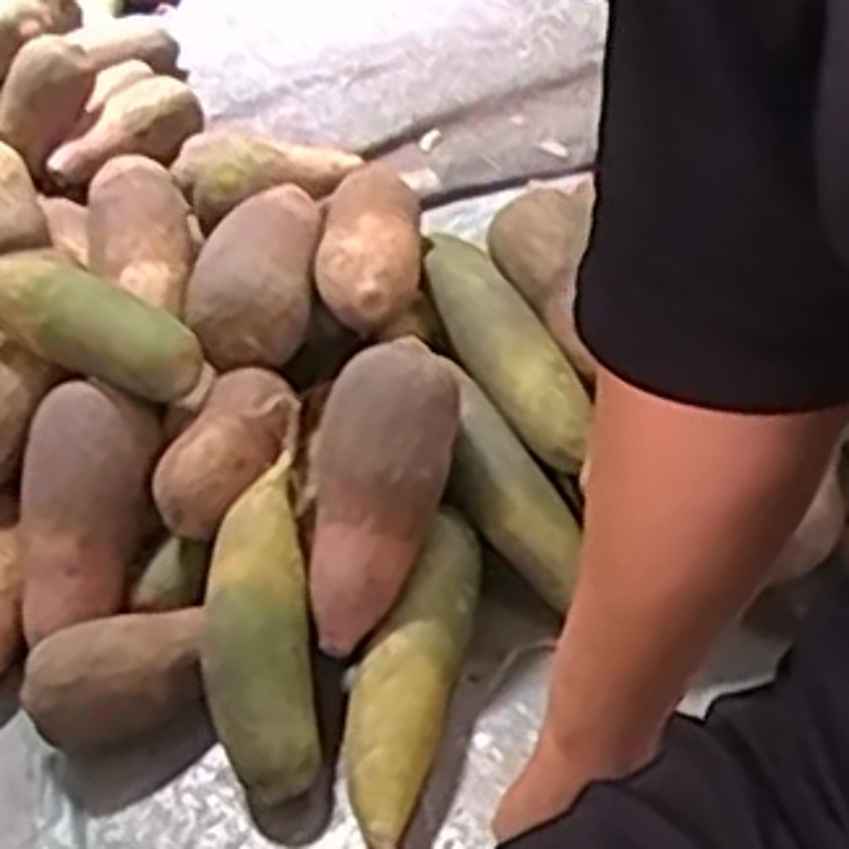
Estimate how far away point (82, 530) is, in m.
0.856
